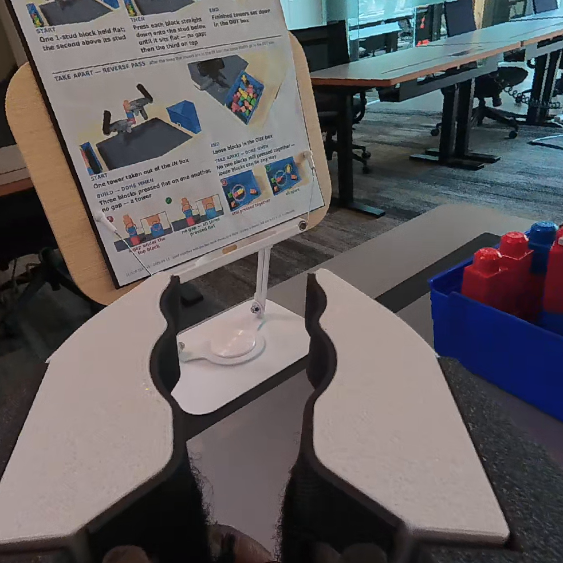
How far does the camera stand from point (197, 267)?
1.590ft

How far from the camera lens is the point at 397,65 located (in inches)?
108.67

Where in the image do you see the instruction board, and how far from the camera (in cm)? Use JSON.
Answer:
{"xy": [123, 26], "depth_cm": 43.6}

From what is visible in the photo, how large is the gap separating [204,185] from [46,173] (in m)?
0.156

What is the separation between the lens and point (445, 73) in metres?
2.788

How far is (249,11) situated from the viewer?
0.514m

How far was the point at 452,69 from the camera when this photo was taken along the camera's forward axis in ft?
9.217

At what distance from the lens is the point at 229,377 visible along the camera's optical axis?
22.28 inches

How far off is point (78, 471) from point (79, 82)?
17.00 inches

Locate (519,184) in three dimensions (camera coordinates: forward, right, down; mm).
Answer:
(3028, 1445, -584)

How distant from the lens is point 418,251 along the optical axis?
0.832m

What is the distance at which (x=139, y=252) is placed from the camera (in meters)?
0.460

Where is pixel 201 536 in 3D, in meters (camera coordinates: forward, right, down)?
(0.375, -0.070, 0.218)
